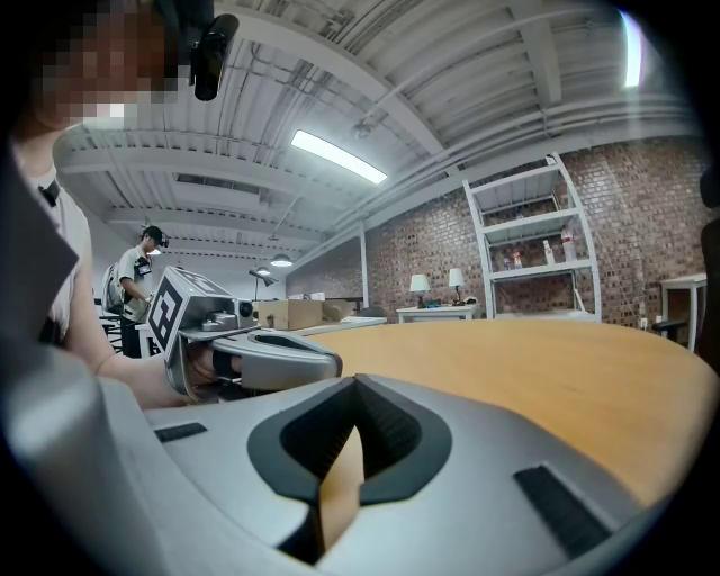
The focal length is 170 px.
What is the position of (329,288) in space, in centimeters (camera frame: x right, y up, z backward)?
(-77.6, -5.4, -434.3)

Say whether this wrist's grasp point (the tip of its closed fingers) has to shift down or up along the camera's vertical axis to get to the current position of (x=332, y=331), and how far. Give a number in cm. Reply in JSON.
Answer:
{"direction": "down", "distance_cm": 16.2}

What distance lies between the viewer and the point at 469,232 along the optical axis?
1.943 meters

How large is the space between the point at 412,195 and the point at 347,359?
2930 millimetres

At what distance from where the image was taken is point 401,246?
109.01 inches

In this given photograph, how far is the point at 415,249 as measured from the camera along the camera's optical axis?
2.563 metres

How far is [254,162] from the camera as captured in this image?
1888 mm

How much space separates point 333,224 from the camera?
3.585 metres

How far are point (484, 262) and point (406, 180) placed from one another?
1.819 m

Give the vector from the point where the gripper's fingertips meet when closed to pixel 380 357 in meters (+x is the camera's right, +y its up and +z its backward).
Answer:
(0.057, -0.112, -0.269)

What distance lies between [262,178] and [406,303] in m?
2.876

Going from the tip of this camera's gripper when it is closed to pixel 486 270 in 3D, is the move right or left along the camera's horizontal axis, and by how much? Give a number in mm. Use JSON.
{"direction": "right", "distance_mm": 1137}

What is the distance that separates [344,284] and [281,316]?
315.6cm

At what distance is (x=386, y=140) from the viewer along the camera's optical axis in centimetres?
181.4

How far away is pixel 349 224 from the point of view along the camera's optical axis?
3642 millimetres

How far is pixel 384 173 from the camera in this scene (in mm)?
1802

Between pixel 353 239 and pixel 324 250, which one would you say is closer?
pixel 353 239

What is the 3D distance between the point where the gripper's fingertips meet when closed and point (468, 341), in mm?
439

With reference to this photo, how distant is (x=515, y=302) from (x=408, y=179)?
224.8cm

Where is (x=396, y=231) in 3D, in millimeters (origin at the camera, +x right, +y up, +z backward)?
(651, 962, -2834)

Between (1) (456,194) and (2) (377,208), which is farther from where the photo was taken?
(2) (377,208)

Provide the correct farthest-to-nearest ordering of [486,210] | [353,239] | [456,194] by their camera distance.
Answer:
1. [353,239]
2. [456,194]
3. [486,210]

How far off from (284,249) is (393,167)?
152.11 inches

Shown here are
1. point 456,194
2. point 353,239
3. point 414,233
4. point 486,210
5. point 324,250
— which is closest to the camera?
point 486,210

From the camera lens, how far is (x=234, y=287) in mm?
4250

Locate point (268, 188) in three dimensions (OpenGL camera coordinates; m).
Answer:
(-1.577, 1.707, -2.507)

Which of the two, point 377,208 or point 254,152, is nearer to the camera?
point 254,152
